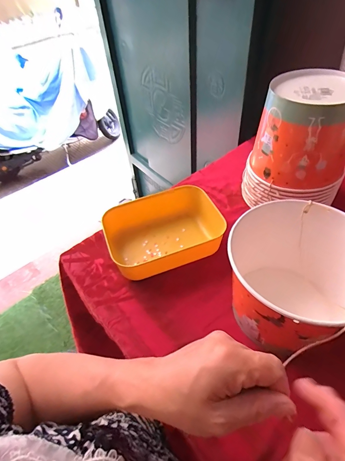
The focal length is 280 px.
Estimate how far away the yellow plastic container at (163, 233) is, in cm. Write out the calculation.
Edge pixels: (108, 251), (220, 212)
Real span ≈ 20.3 cm
Span in pixels = √((220 - 108)² + (251 - 212)²) = 119 px
Depth = focal length × real span / span in pixels = 280 × 20.3 / 119 = 47.8 cm
